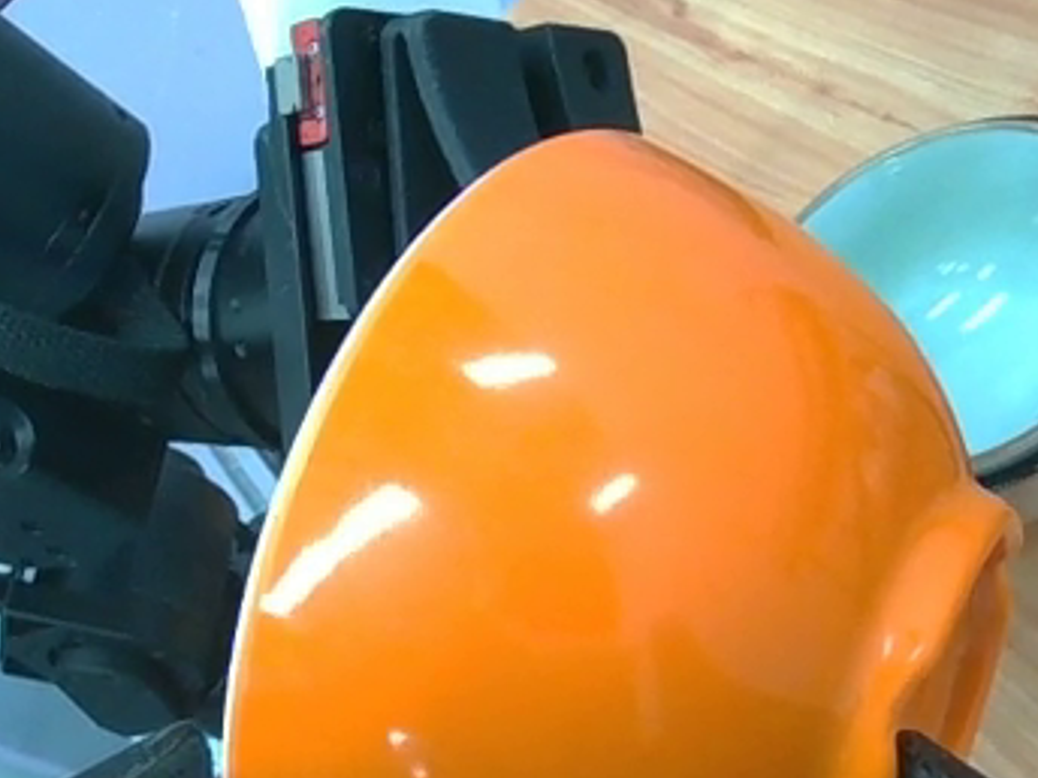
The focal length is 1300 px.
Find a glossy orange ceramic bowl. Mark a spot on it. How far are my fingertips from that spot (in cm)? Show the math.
Where the fingertips would meet: at (540, 757), depth ≈ 14.9 cm
Glossy orange ceramic bowl: at (626, 580), depth ≈ 11.7 cm
Ahead = object depth − fingertip depth = 11.7 − 14.9 = -3.2 cm
Right of the fingertips ≈ 0.9 cm
Down from the fingertips ≈ -2.0 cm
Straight-line distance = √(ahead² + right² + down²) = √((-3.2)² + 0.9² + (-2.0)²) = 3.9 cm
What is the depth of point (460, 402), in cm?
11.8
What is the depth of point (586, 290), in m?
0.124
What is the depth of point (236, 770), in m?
0.120
